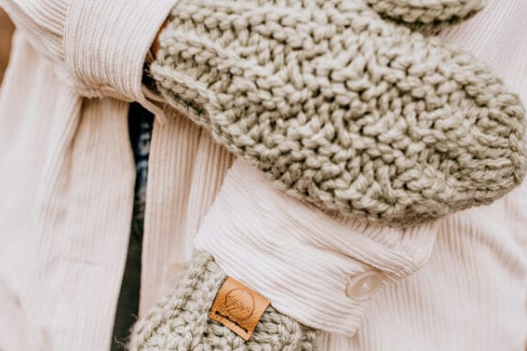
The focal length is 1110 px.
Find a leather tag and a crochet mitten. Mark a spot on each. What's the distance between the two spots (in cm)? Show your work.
Leather tag: at (237, 307), depth ~ 68.1 cm
Crochet mitten: at (346, 82), depth ~ 63.4 cm
Offset in the image plane ~ 14.5 cm
Depth offset = 68.1 - 63.4 = 4.7 cm
Straight-line distance = sqrt(offset in the image plane**2 + depth offset**2) = sqrt(14.5**2 + 4.7**2) = 15.2 cm
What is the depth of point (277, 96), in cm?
64.1
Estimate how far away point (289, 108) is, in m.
0.641
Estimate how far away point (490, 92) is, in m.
0.649
